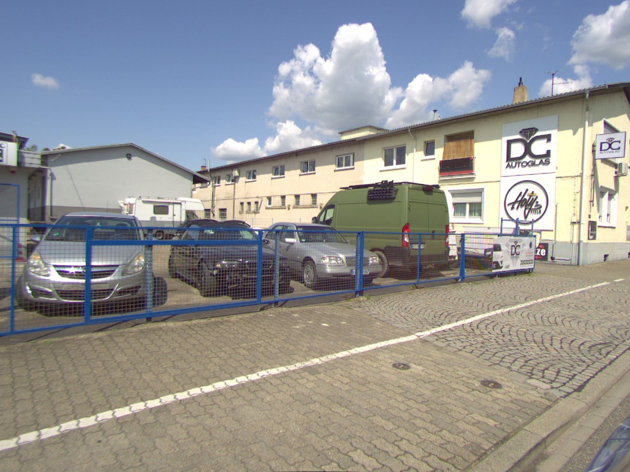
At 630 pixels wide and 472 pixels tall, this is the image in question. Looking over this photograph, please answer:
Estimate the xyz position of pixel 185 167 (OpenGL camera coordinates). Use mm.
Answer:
(-11322, 5752, -34154)

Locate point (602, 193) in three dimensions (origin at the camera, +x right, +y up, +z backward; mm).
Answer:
(12908, 1833, -17393)

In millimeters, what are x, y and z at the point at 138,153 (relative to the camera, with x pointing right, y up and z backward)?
(-14449, 6520, -32033)

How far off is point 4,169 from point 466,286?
1320cm

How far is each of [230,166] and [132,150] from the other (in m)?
10.4

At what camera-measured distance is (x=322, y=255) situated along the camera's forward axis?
838cm

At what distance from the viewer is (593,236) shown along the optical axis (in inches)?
660

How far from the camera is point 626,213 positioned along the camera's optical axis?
2025cm

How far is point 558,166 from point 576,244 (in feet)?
11.3

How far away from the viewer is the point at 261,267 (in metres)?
6.14

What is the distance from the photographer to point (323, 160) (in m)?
29.9

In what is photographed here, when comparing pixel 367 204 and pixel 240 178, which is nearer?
pixel 367 204

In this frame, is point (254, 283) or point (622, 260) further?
point (622, 260)

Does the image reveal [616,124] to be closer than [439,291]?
No

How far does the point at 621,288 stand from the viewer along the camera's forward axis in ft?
32.8

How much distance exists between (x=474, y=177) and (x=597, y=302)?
1350 cm

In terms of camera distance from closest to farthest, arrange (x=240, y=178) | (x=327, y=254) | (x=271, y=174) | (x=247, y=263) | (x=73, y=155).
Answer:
(x=247, y=263)
(x=327, y=254)
(x=73, y=155)
(x=271, y=174)
(x=240, y=178)

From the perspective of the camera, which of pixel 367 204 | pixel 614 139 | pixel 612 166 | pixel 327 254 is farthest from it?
pixel 612 166

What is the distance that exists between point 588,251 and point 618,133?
4.84 metres

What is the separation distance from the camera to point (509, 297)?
8057 mm

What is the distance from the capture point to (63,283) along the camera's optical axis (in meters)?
5.31

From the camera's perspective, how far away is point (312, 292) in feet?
26.1

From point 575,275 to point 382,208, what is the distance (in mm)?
7113
